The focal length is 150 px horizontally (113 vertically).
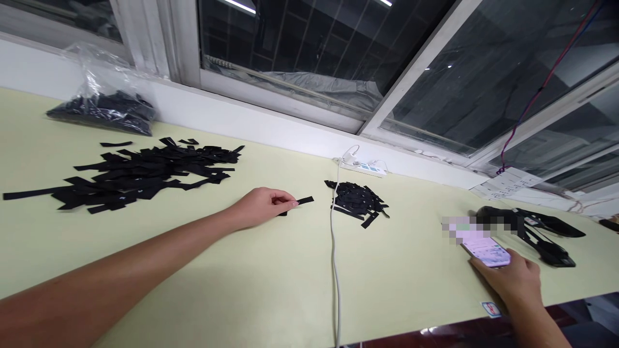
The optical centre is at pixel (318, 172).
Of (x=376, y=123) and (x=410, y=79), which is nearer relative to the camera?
(x=410, y=79)

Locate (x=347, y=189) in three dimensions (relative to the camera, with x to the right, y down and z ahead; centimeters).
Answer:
(8.9, 6.9, 47.4)

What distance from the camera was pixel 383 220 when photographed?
0.426 meters

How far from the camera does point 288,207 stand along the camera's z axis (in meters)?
0.300

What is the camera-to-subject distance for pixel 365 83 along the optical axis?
741 mm

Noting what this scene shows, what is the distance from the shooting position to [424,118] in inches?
55.49

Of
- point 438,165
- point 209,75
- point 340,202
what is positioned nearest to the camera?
point 340,202

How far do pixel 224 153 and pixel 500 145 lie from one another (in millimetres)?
1311

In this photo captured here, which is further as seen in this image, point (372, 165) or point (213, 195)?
point (372, 165)

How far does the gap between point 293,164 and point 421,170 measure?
0.730 meters

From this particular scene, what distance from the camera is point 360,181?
584mm

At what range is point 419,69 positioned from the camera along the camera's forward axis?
501mm

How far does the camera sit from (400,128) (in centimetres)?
97.0

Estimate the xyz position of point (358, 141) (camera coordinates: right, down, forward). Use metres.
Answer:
(0.173, -0.180, 0.671)

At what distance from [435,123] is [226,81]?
1.562m

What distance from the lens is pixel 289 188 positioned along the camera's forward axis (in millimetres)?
424

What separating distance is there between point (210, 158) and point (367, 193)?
0.469 m

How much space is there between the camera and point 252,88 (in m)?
0.555

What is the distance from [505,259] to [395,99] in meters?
0.702

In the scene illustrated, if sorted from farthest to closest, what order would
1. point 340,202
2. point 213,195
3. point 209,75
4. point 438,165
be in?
point 438,165
point 209,75
point 340,202
point 213,195

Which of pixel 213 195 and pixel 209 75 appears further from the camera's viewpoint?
pixel 209 75

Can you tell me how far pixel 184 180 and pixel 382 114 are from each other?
692mm

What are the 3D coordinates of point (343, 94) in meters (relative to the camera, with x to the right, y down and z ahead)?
(0.127, -0.512, 0.765)
